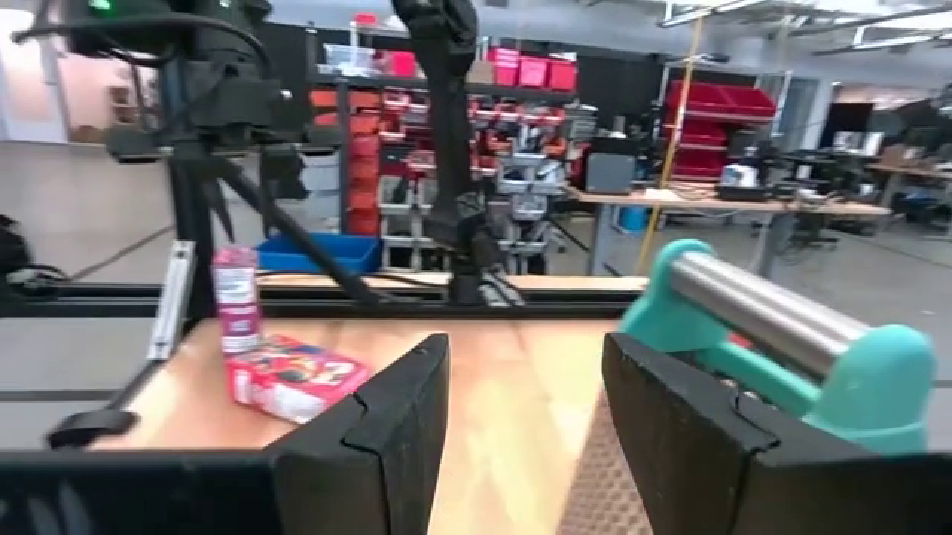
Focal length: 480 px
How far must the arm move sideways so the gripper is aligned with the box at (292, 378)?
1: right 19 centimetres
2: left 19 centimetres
2
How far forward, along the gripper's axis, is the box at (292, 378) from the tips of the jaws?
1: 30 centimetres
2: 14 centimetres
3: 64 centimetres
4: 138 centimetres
1
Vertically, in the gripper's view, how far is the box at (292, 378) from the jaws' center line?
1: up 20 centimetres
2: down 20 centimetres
2
